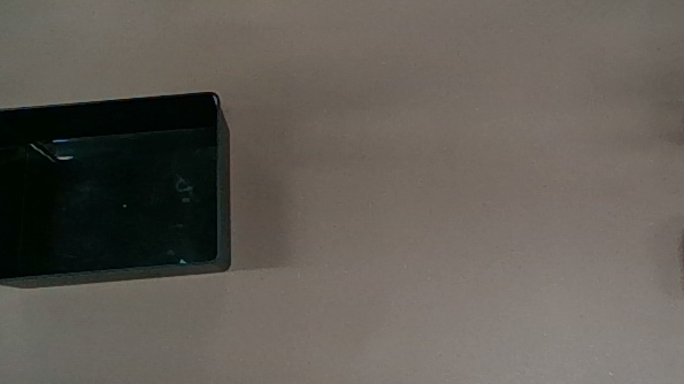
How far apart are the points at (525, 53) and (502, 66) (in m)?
0.04
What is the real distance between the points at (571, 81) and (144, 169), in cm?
66.0
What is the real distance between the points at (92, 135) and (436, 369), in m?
0.61
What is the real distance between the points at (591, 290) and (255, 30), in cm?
64.6
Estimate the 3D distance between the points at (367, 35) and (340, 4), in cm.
7.1
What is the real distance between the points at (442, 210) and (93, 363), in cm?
52.5
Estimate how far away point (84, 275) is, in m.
1.06
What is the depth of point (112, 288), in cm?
105.1
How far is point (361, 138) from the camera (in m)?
1.13
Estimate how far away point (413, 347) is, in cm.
102.9
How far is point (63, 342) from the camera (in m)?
1.03
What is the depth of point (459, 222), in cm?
108.6
